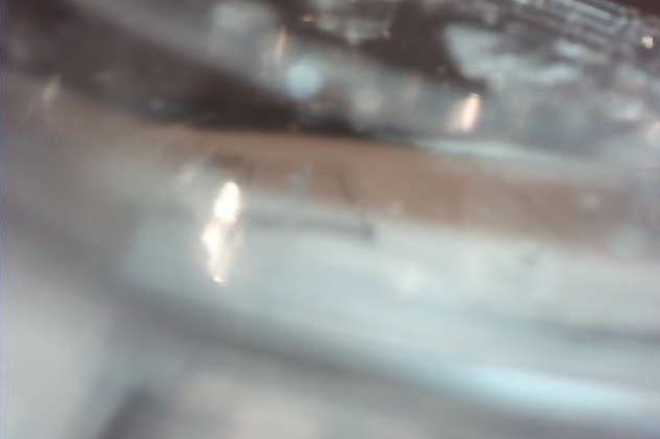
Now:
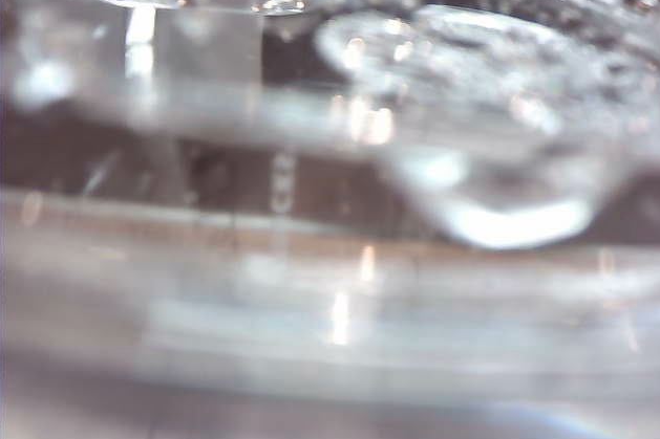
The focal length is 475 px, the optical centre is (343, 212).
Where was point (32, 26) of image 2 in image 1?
out of view
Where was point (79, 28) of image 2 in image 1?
out of view
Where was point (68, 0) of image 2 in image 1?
out of view
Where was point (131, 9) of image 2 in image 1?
out of view
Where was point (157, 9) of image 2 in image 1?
out of view
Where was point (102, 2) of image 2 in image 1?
out of view
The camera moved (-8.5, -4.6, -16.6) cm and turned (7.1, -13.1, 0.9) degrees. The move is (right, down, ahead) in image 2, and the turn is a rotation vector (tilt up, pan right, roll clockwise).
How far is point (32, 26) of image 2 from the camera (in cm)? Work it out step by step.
In image 1: out of view, so can't triangulate
Depth by eye ≈ 41.7 cm
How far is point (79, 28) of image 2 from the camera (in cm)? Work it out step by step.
In image 1: out of view, so can't triangulate
Depth by eye ≈ 43.0 cm
